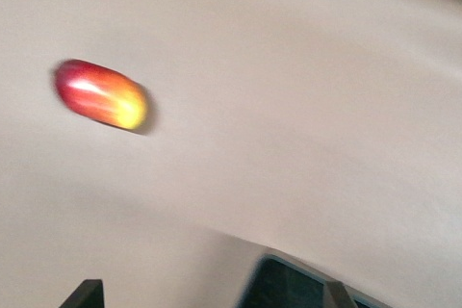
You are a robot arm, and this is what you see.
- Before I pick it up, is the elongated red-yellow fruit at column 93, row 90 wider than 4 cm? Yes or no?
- yes
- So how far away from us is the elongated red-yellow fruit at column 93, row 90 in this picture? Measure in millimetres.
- Roughly 427 mm.
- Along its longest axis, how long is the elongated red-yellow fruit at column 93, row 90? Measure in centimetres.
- Maybe 11.1 cm.
